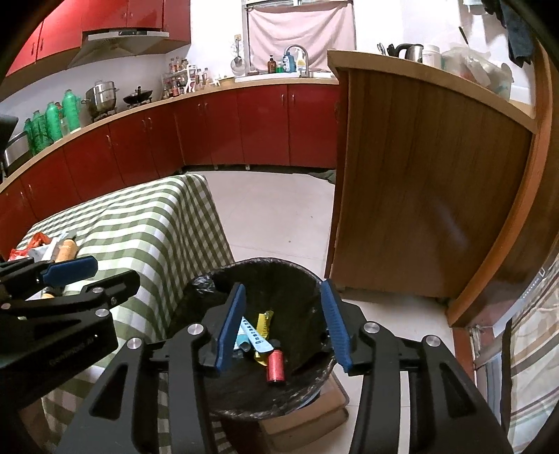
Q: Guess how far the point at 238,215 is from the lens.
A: From the lens, the point at 238,215 is about 126 cm away.
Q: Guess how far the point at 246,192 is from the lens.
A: From the lens, the point at 246,192 is about 147 cm away.
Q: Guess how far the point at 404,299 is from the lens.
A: From the lens, the point at 404,299 is about 74 cm away.
